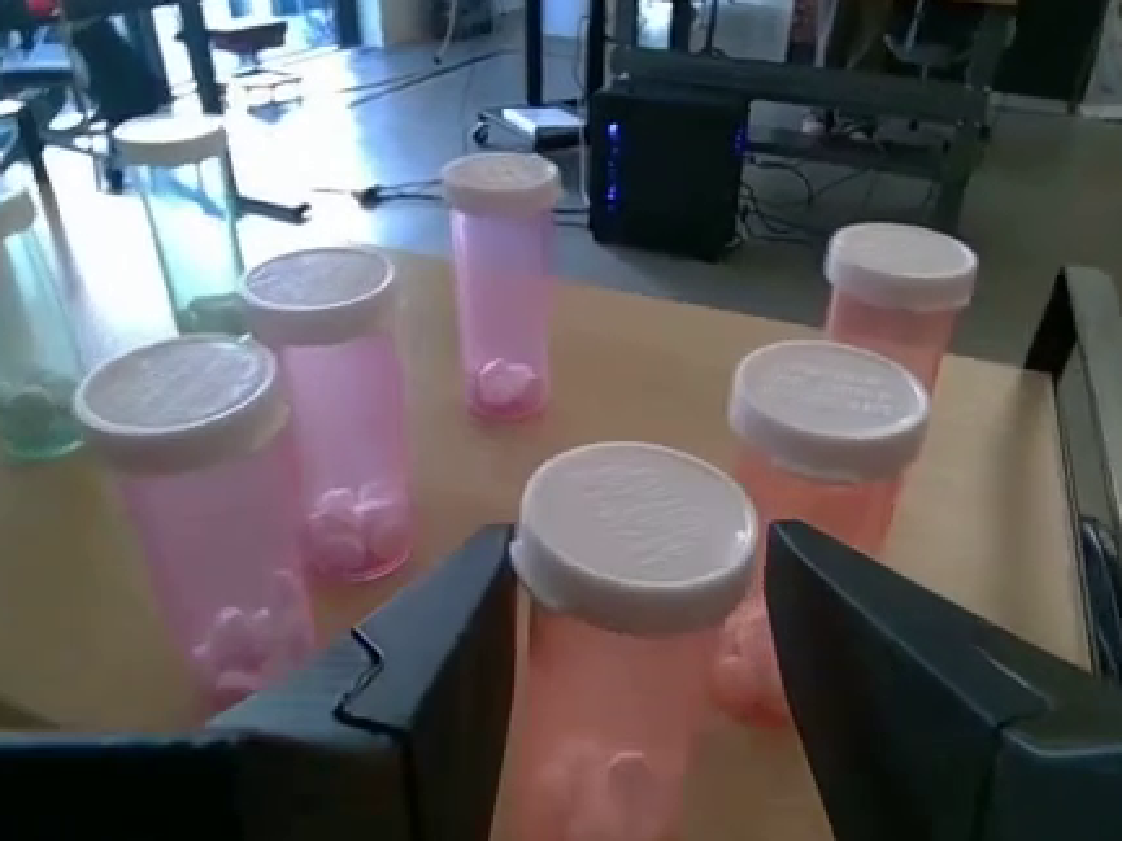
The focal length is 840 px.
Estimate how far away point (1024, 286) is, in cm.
262.7
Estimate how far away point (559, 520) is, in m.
0.09
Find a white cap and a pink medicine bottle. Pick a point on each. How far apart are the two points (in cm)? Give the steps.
White cap: at (637, 515), depth ≈ 9.5 cm
Pink medicine bottle: at (180, 408), depth ≈ 11.0 cm
Difference in the image plane ≈ 6.0 cm
Depth difference = 11.0 − 9.5 = 1.5 cm
Distance = √(difference in the image plane² + depth difference²) = √(6.0² + 1.5²) = 6.2 cm
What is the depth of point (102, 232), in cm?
31.9
